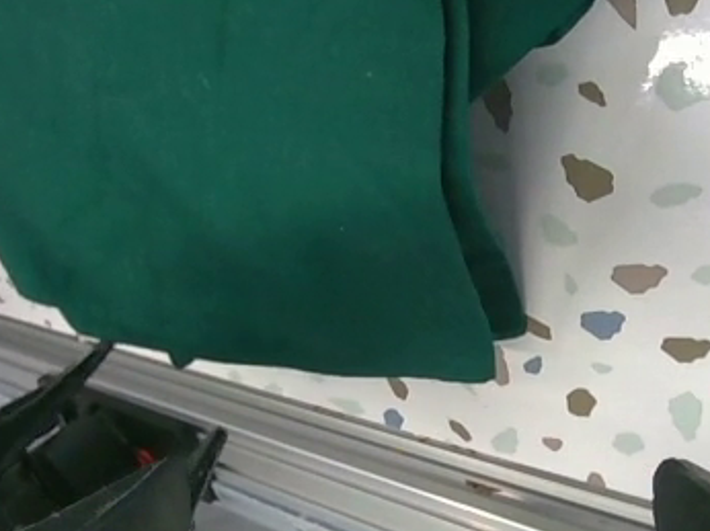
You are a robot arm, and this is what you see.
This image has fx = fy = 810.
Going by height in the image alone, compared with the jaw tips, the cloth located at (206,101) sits higher.
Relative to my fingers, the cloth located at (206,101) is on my left.
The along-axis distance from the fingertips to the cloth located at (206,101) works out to 14.8 centimetres.
